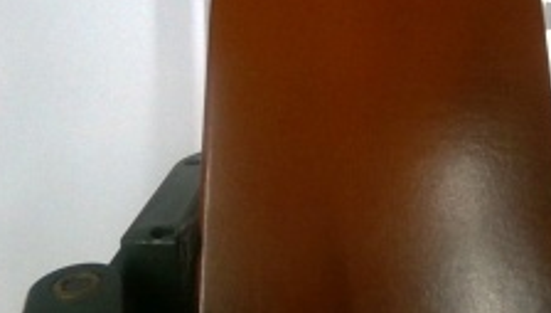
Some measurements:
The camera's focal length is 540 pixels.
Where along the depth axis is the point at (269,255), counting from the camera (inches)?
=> Somewhere near 2.9 in.
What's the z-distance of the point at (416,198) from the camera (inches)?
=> It's about 2.8 in away.
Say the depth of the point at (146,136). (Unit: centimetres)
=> It's roughly 18.9 cm from the lens.
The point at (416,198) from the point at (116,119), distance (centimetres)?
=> Roughly 14.1 cm in a straight line.
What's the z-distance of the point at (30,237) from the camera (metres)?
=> Roughly 0.198 m.
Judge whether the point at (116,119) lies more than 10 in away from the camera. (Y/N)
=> N
